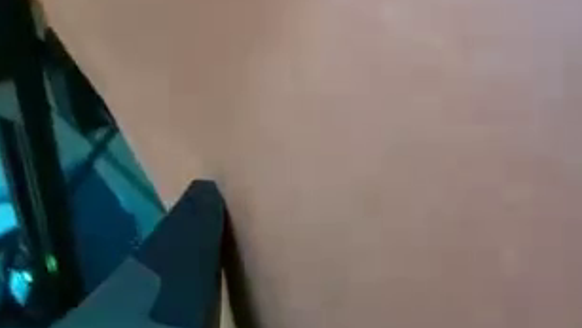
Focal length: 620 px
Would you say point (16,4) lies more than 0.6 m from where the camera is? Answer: No
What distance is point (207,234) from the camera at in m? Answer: 0.082
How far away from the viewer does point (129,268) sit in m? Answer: 0.070
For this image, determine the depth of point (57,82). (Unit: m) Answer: 0.337
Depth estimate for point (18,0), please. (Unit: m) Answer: 0.326
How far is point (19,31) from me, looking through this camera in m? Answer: 0.333
